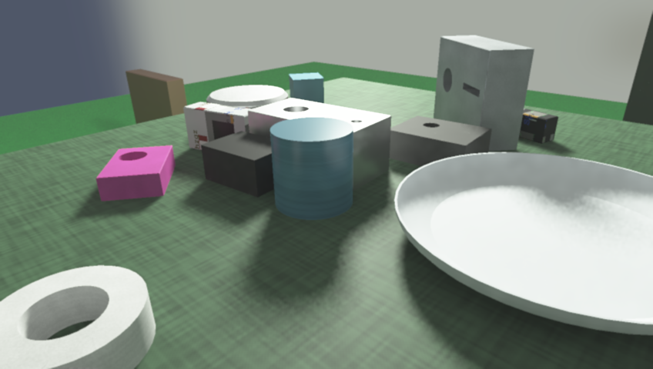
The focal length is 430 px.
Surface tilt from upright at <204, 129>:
0°
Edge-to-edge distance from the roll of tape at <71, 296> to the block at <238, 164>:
12 cm
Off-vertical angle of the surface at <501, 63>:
0°
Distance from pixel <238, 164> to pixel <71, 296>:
14 cm
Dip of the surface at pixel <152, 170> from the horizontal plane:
1°
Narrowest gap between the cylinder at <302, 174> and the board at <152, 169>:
8 cm
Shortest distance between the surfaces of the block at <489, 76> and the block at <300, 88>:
13 cm
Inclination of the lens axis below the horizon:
24°
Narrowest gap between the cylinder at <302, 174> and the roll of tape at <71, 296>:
11 cm
